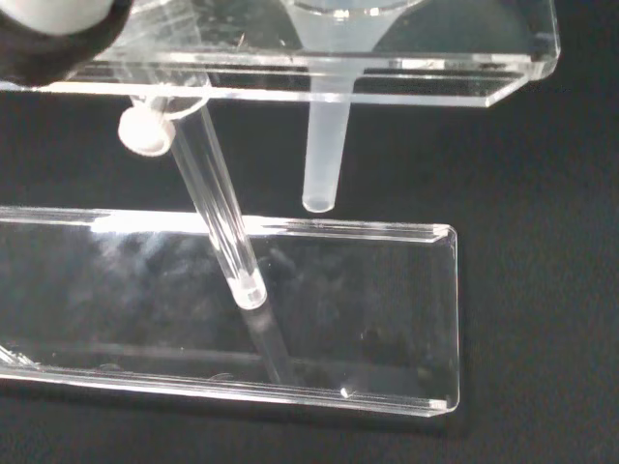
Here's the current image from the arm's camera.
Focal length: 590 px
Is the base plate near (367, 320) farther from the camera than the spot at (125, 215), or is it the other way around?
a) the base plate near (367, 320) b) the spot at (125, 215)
b
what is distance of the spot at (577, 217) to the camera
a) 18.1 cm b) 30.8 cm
b
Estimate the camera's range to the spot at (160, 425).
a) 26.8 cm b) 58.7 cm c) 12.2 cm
a
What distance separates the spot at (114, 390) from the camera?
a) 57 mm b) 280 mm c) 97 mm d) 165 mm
b
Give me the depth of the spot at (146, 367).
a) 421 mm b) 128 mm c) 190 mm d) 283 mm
d
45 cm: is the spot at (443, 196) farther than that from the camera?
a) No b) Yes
a
